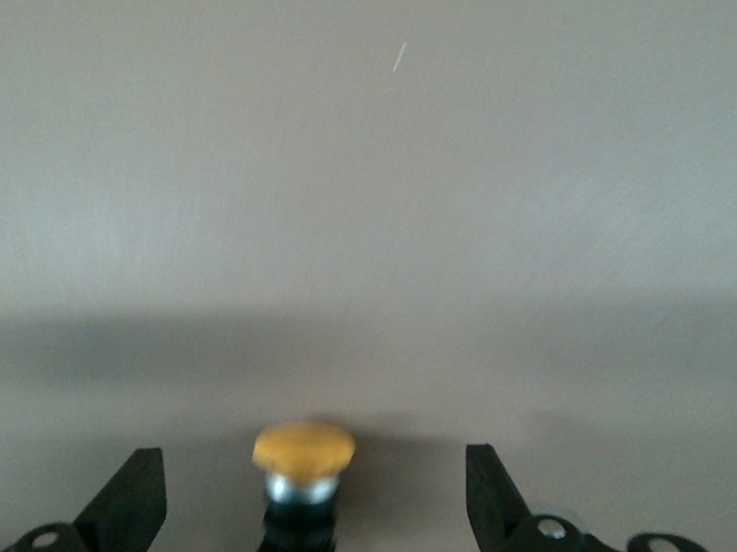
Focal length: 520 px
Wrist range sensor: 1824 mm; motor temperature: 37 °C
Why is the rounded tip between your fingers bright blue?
The rounded tip isn't blue; it is yellow-orange.

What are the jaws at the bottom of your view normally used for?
They are used for gripping and holding objects.

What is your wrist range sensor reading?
1824 mm

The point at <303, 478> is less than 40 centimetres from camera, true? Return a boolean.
True

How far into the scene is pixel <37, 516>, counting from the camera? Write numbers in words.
Twenty-three centimetres

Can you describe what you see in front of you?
I see a plain, pale grey surface with soft shadows and a small light mark near the top. Two dark gripper fingers reach in from the bottom corners. Between them is a blurry part with a rounded yellow-orange tip, a silvery collar and a dark base.

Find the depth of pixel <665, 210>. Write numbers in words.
Twenty-one centimetres

